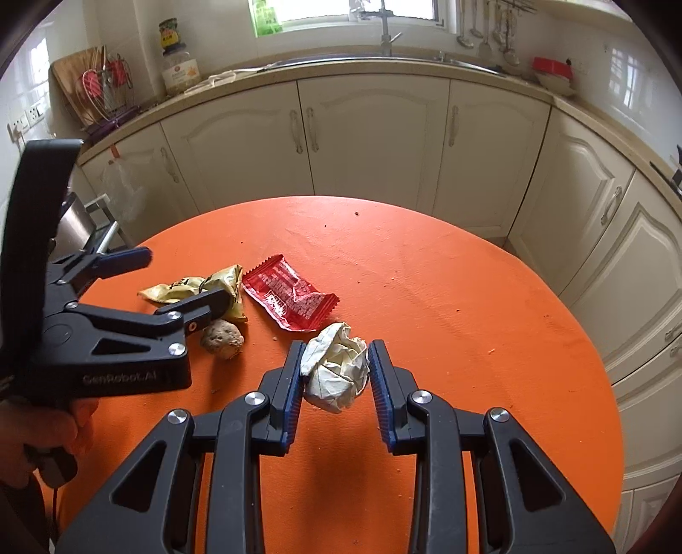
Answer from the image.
The crumpled white paper ball @ (337, 373) is at a depth of 10.1 centimetres.
A straight line from the crumpled white paper ball @ (337, 373) to the orange table @ (469, 298) would be 10.0 centimetres long.
Measured from the camera, the orange table @ (469, 298) is 15.0 centimetres away.
The image puts the point at (285, 147) at a depth of 63.3 centimetres.
The distance separating the point at (253, 139) and the point at (428, 304) is roughly 65.2 centimetres.
Seen from the camera, the point at (428, 304) lies at a depth of 15.1 centimetres.
The camera's distance to the point at (149, 173) comes out to 61.8 centimetres.
Relative to the camera, the point at (414, 278) sits at a depth of 16.3 centimetres.
